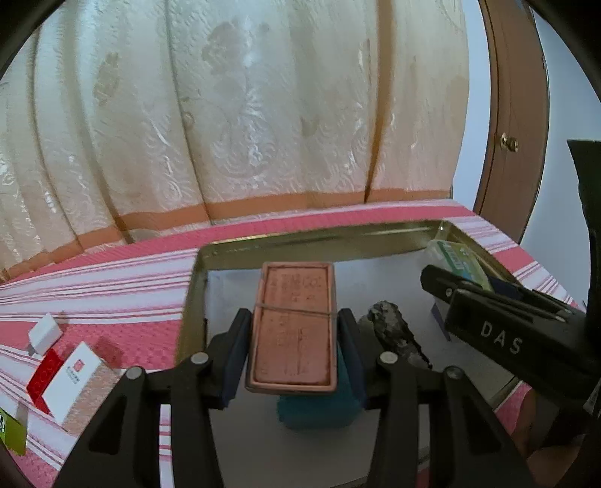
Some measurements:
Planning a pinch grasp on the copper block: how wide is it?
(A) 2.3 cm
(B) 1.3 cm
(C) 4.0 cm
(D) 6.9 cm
(C) 4.0 cm
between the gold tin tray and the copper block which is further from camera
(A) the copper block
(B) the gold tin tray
(B) the gold tin tray
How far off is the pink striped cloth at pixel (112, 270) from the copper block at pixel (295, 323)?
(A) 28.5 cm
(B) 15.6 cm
(A) 28.5 cm
